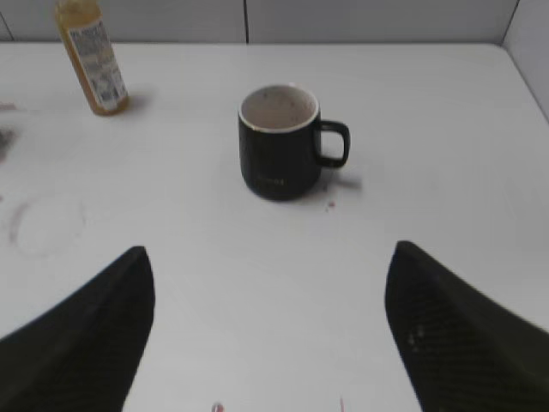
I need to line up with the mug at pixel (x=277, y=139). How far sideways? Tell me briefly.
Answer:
About 1.0 cm right.
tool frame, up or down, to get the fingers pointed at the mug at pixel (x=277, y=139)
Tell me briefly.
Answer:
It's down in the gripper's frame.
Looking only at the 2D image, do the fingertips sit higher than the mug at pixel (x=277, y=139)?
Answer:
No.
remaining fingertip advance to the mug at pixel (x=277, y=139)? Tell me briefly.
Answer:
About 27.4 cm, forward only.
